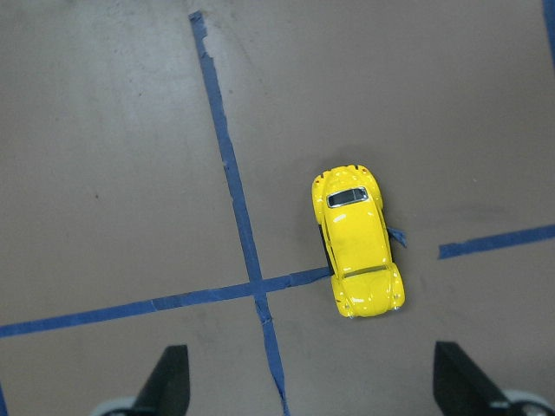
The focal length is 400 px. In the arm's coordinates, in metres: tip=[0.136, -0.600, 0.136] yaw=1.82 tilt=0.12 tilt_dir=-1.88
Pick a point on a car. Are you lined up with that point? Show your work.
Car: pixel (367, 282)
Spot straight below the gripper: (315, 279)
Offset right in the picture ~ 0.035 m
Offset up in the picture ~ 0.004 m
Picture right, in the arm's axes = (cos(yaw), sin(yaw)) = (cos(1.82), sin(1.82)) = (-0.247, 0.969)
Picture up, in the arm's axes = (-sin(yaw), cos(yaw)) = (-0.969, -0.247)
Move = offset right * picture right + offset up * picture up = 0.035 * (-0.247, 0.969) + 0.004 * (-0.969, -0.247) = (-0.013, 0.033) m
Goal = tip + move = (0.136, -0.600) + (-0.013, 0.033) = (0.123, -0.567) m
Distance to move = sqrt((-0.013)**2 + 0.033**2) = 0.035 m
Lined up (within 0.02 m)? 0.035 >= 0.02, so no
